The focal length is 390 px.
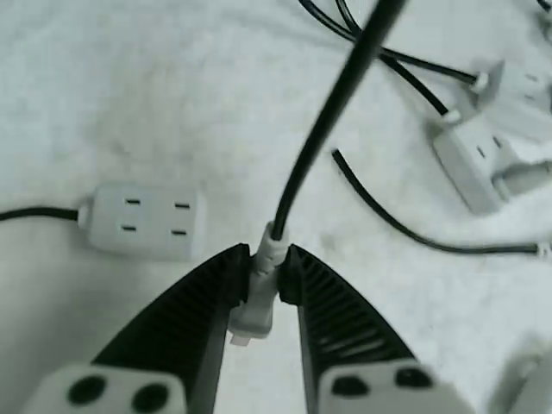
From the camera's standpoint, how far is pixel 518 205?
22.1 centimetres

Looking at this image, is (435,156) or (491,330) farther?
(435,156)

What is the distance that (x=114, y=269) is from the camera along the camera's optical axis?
184 mm

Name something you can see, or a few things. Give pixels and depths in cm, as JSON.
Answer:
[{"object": "outlet socket", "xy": [147, 221], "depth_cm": 17.1}]

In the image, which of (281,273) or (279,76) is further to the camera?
(279,76)

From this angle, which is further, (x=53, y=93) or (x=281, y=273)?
(x=53, y=93)

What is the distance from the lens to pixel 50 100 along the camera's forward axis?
20.1 centimetres

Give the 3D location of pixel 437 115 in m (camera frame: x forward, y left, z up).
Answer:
(0.229, -0.090, 0.054)

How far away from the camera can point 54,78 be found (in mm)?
204

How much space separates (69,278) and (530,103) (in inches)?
9.96

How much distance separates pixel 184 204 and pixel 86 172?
0.059 metres

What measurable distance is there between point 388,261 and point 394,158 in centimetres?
5.9

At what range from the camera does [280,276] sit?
0.425ft

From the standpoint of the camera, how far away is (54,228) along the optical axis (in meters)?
0.185

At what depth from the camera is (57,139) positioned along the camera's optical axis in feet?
0.644

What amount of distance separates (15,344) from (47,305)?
2.0 centimetres

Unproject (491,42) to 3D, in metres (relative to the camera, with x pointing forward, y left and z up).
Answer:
(0.247, -0.131, 0.104)

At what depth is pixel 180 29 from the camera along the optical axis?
0.722 ft
